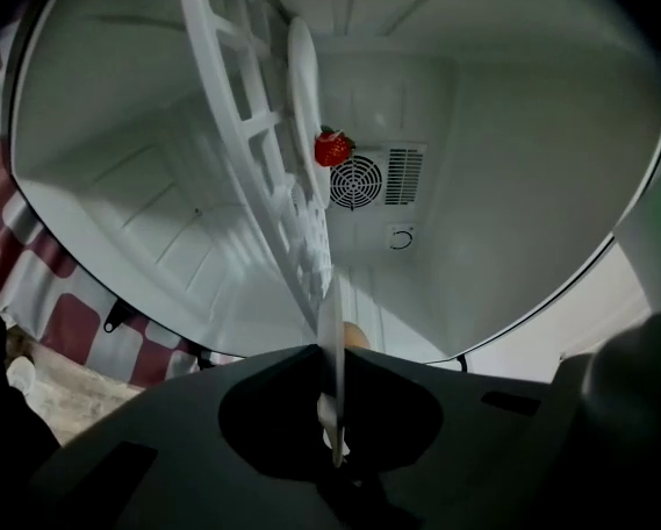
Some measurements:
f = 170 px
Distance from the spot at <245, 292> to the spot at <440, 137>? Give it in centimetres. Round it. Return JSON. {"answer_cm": 42}
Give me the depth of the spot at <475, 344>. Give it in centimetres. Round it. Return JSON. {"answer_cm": 17}
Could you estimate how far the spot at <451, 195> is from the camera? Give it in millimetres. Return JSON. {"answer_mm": 200}
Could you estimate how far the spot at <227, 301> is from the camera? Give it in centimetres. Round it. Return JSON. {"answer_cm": 30}
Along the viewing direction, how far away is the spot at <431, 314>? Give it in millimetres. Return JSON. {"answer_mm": 268}
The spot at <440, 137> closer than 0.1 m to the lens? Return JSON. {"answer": false}
